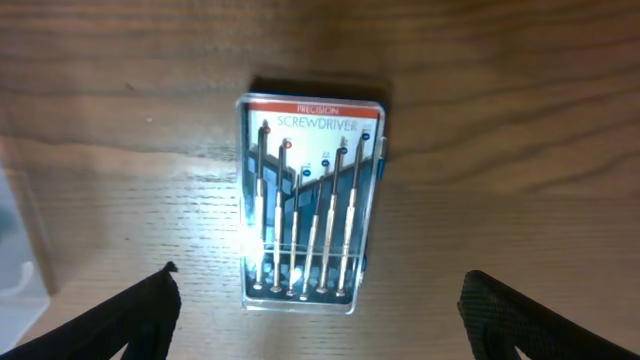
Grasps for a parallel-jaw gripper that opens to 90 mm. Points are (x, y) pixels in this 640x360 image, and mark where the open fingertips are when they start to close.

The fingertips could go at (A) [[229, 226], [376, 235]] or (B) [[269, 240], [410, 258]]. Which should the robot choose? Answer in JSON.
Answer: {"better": "A", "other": "finger_hits_object"}

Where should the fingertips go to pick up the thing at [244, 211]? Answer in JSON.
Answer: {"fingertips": [[228, 214], [379, 227]]}

